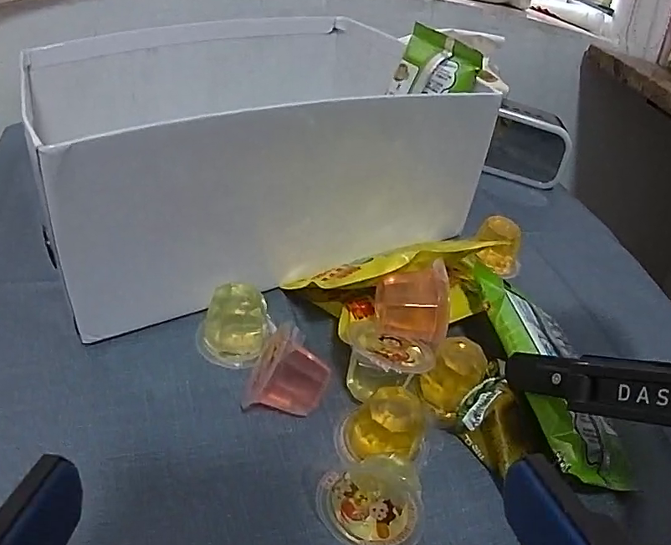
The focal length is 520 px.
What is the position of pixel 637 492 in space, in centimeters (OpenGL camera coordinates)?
(17.3, -11.9, -23.4)

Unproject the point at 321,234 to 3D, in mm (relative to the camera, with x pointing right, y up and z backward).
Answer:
(-8, 23, -310)

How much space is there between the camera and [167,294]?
27.0cm

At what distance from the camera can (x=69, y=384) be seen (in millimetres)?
238

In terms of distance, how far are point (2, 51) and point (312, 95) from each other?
15.29 inches

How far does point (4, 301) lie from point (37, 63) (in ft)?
0.61

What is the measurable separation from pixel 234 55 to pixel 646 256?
1.19 m

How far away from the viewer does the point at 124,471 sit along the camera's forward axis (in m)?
0.21

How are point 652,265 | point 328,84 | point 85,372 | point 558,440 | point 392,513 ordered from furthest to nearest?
point 652,265 > point 328,84 > point 85,372 > point 558,440 > point 392,513

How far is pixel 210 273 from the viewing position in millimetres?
279

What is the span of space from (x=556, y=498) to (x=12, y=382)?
0.854ft

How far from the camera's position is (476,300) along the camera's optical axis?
299 mm

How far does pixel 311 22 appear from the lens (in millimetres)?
427

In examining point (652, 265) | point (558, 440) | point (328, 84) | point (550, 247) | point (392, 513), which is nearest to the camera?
point (392, 513)

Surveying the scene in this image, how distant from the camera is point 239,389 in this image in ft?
0.84

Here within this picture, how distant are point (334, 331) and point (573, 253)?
0.23 meters

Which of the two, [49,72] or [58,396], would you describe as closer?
[58,396]

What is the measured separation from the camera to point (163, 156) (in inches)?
8.63

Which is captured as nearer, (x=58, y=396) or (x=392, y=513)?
(x=392, y=513)

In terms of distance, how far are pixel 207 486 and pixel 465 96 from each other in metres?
0.26

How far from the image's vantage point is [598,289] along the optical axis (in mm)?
372

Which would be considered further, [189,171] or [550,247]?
[550,247]

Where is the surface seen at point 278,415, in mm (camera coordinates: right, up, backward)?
(-28, -71, -246)
